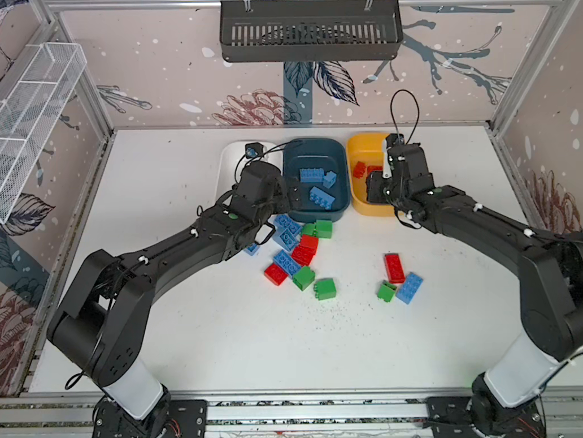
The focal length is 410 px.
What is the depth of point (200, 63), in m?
1.114
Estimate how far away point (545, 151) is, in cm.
109.8
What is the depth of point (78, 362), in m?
0.454
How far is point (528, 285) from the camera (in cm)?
48.9
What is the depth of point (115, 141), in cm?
122.0
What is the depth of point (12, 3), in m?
0.872
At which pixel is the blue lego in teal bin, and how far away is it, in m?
(309, 174), 1.098 m
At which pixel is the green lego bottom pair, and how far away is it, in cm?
(325, 287), 89.4 cm
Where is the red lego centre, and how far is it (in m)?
(304, 253), 0.950 m
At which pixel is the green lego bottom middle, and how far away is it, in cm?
(305, 276), 90.6 cm
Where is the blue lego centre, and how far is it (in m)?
(284, 258), 0.945 m
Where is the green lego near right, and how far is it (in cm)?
(386, 291), 88.2 cm
